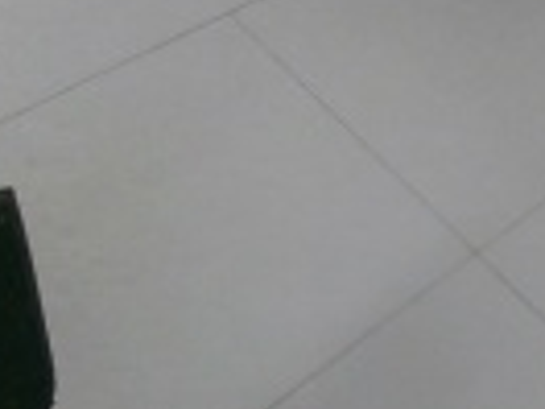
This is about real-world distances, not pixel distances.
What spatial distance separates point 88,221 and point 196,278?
0.027 meters

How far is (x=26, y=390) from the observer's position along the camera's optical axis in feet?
0.294

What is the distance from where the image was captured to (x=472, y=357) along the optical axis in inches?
7.42

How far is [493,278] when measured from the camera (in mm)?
201

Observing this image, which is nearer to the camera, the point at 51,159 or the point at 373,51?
the point at 51,159

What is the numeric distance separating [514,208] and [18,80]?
0.121 m

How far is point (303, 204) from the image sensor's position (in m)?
0.210

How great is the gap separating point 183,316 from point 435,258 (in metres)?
0.058

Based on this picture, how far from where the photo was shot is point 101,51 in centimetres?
23.4

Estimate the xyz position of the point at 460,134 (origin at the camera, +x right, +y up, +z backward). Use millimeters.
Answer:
(48, 18, -225)

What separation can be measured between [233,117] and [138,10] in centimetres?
4.1

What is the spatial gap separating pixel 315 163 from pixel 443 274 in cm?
4.1

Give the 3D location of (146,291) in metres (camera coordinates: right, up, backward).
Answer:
(-0.026, -0.019, -0.194)

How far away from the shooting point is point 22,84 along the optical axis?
0.739 feet

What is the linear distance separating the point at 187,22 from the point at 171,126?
0.034 metres

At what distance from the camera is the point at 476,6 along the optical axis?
25.3 cm

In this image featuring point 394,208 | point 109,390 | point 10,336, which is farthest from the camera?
point 394,208

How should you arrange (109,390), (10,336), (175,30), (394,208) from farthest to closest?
(175,30) > (394,208) > (109,390) > (10,336)

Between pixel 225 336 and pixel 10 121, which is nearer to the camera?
pixel 225 336

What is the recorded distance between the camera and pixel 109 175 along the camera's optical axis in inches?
8.32

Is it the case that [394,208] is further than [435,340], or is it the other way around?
[394,208]

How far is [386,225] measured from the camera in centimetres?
20.8

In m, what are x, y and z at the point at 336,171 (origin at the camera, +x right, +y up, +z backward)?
(0.016, 0.008, -0.216)
